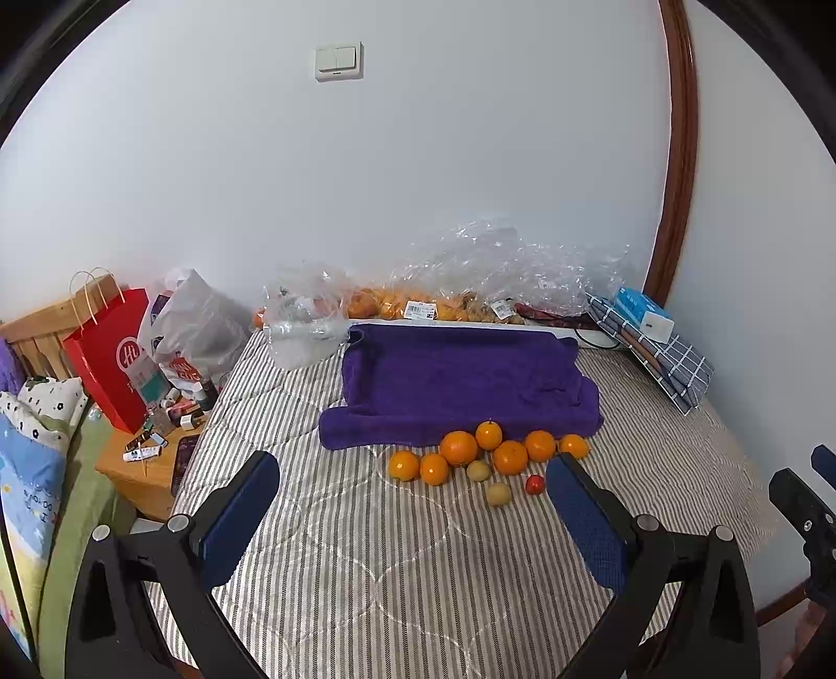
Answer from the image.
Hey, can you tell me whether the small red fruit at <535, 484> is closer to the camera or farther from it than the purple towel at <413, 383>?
Closer
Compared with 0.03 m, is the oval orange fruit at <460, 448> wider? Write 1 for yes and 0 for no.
1
